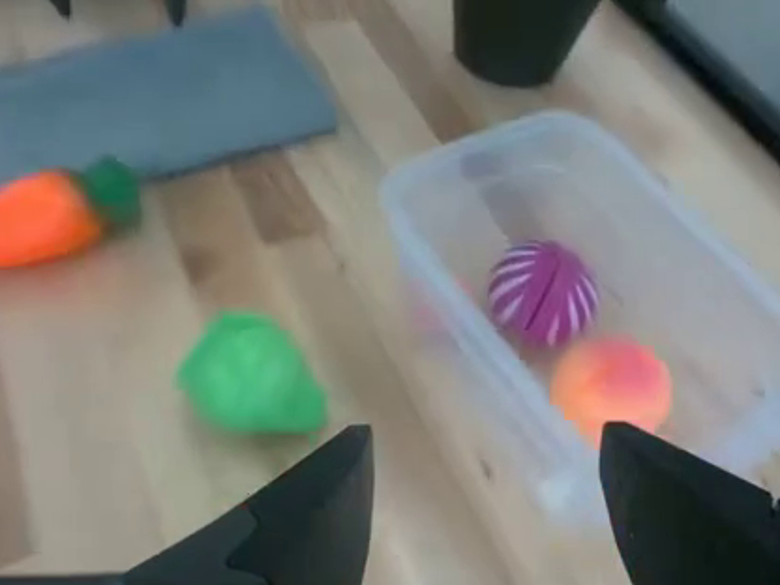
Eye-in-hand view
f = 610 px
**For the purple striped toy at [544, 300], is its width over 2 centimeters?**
Yes

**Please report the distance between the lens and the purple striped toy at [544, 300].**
Approx. 294 millimeters

